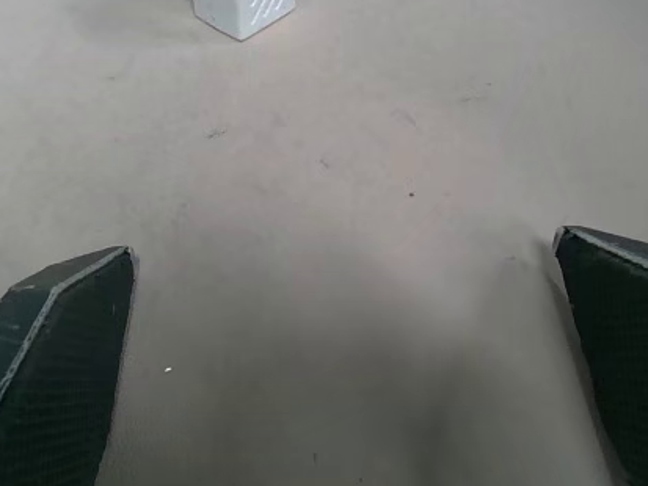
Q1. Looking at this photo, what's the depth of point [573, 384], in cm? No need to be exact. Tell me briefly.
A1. Relative to the camera, point [573, 384] sits at a depth of 9 cm.

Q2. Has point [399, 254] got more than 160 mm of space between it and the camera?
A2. No

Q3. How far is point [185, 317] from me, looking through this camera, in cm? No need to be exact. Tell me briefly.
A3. Along the camera's viewing axis, point [185, 317] is 10 cm out.

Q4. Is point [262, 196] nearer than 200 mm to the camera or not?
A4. Yes

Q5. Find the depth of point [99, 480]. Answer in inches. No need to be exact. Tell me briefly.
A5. From the lens, point [99, 480] is about 3 in away.

